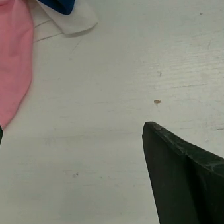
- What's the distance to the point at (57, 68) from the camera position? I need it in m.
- Seen from the camera, the point at (57, 68) lies at a depth of 0.291 m.
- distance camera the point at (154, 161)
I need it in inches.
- The distance between the lens and the point at (154, 161) is 5.1 in.
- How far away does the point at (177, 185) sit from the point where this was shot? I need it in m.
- The camera sees the point at (177, 185) at a depth of 0.101 m.
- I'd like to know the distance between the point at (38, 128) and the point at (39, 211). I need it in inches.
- The point at (39, 211) lies at a distance from the point at (38, 128) of about 3.8 in.
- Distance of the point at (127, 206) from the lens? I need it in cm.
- The z-distance from the camera to the point at (127, 206) is 28.7 cm.
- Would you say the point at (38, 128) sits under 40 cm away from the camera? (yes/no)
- yes
